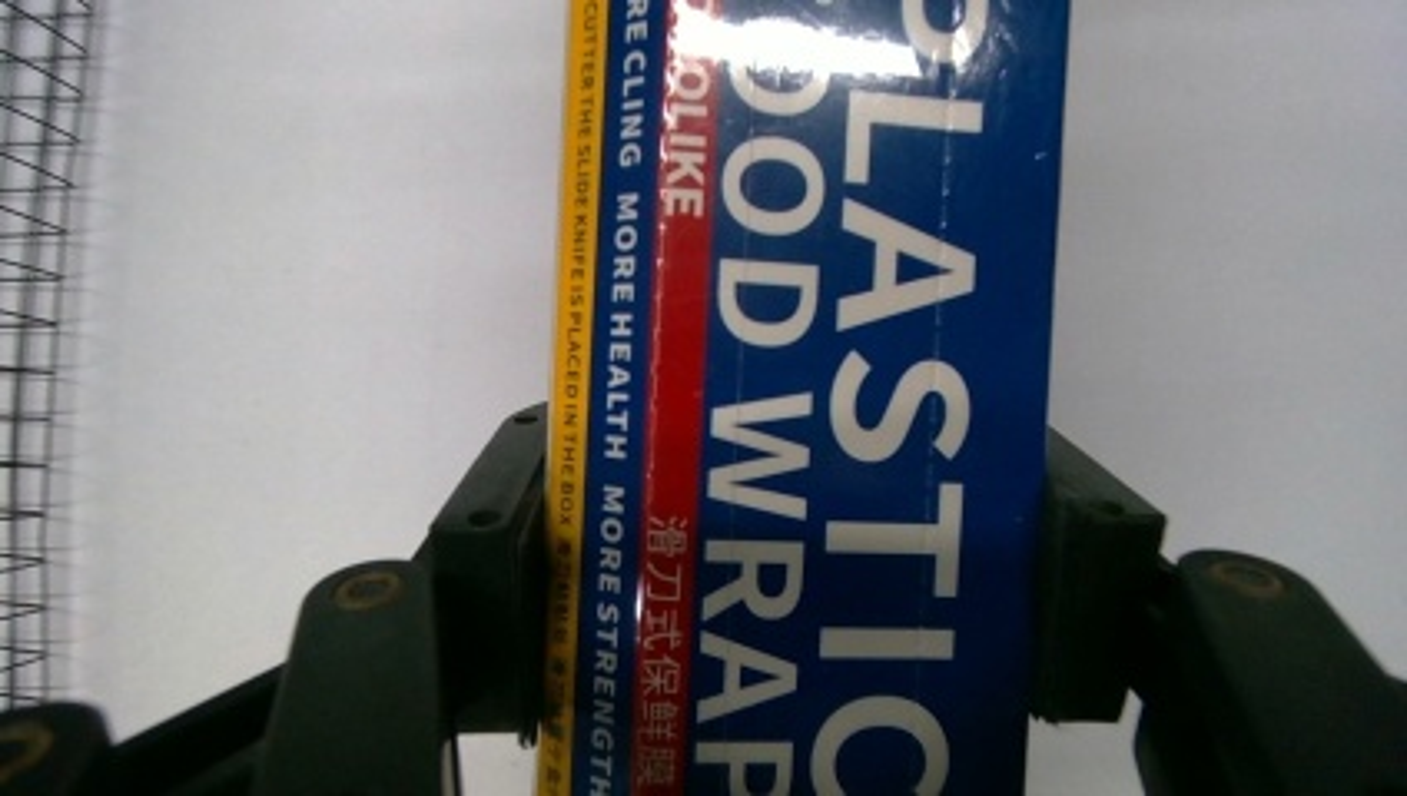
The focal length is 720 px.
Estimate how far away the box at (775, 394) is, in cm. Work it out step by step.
Physical size: about 4.4 cm
Opposite edges: (555, 384), (1043, 407)
Apparent size = sqrt((1043 - 555)^2 + (407 - 384)^2) = 489 px
Depth = focal length * physical size / apparent size = 720 * 4.4 / 489 = 6.5 cm
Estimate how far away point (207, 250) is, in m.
0.20
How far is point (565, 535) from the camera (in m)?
0.07
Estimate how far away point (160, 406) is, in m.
0.20
